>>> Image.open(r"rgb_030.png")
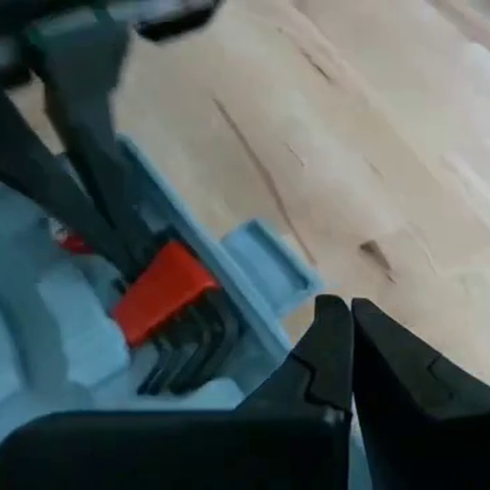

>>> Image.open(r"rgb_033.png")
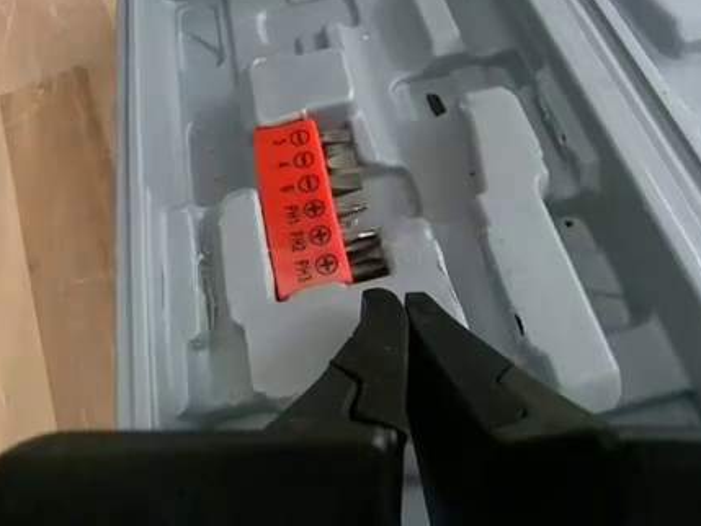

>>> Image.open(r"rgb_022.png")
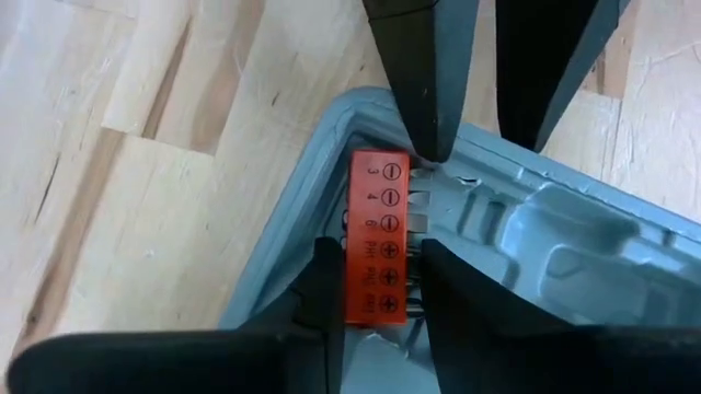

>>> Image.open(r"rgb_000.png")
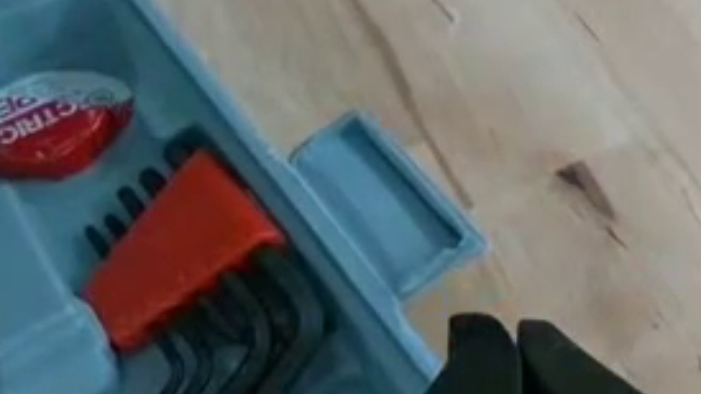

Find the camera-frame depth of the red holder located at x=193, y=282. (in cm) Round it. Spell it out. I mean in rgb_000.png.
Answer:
fifteen centimetres
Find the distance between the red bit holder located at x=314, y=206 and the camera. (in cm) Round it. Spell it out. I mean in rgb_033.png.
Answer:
thirteen centimetres
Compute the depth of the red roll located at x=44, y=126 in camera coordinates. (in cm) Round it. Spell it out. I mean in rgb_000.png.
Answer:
eighteen centimetres
